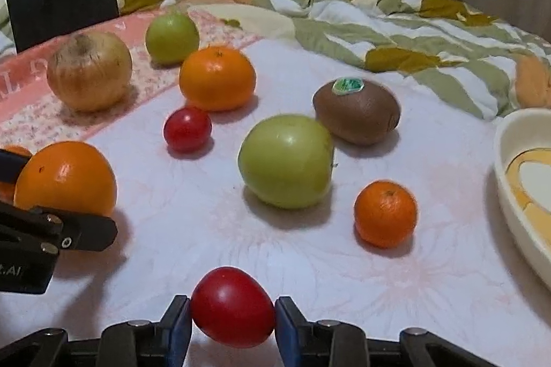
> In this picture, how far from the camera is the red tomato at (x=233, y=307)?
around 13.1 cm
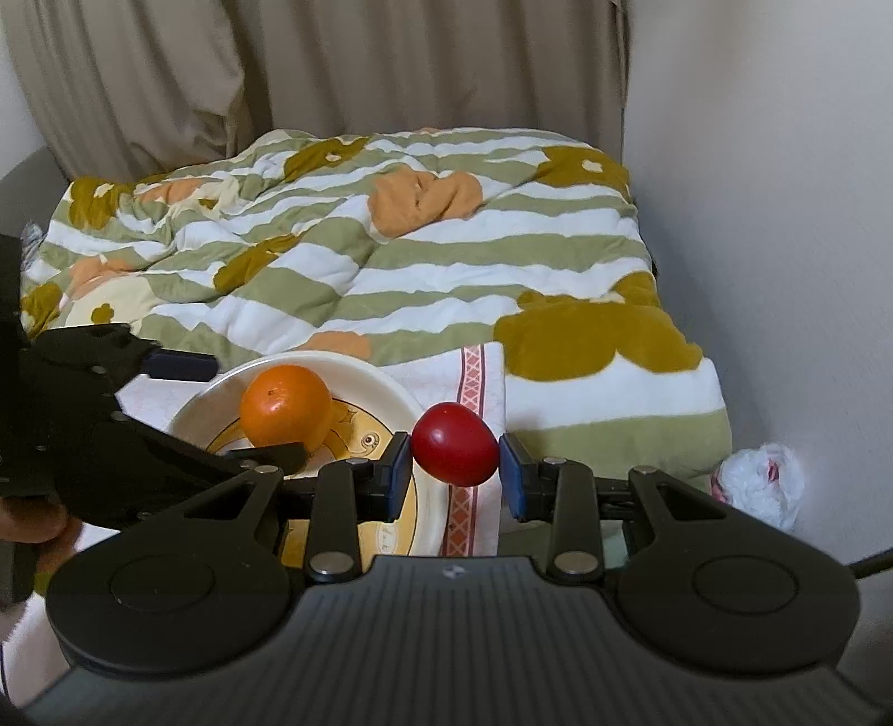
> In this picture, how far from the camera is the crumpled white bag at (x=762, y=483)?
around 42.9 cm
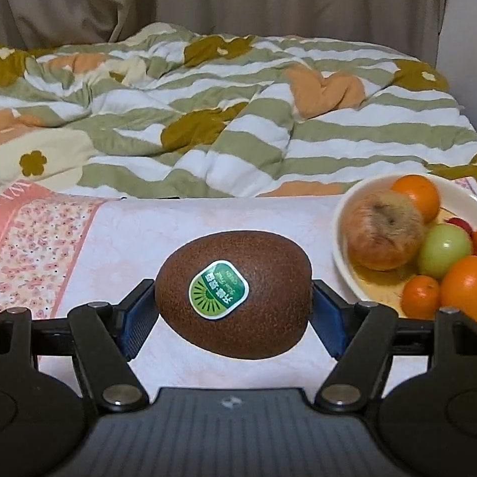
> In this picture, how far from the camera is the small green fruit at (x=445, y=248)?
around 28.3 cm
